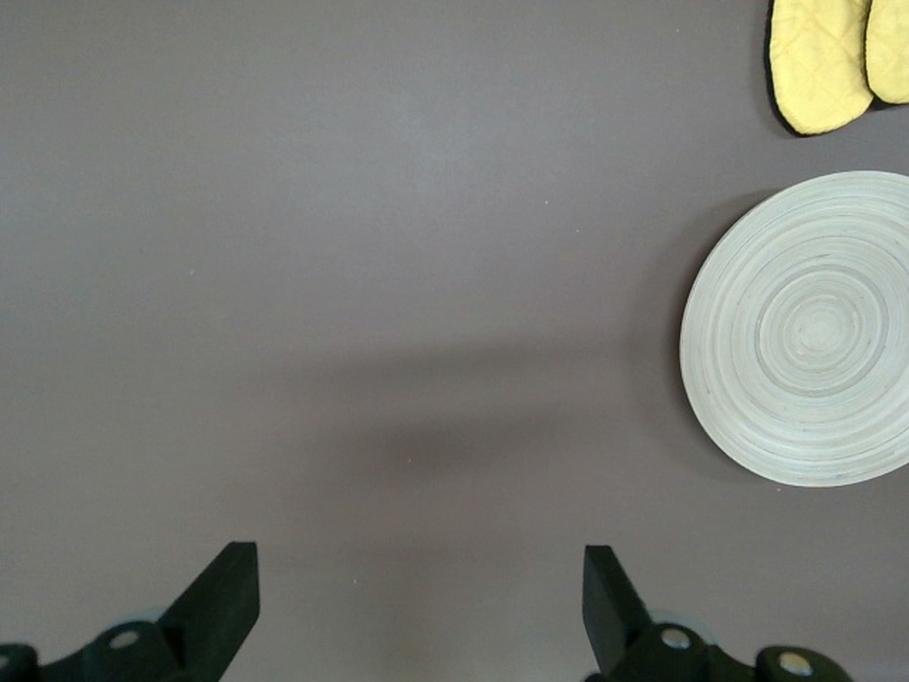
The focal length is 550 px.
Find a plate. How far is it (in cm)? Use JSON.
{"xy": [793, 348], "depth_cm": 53.0}
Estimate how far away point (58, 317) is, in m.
0.533
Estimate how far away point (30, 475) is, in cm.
56.4
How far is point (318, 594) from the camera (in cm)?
59.3
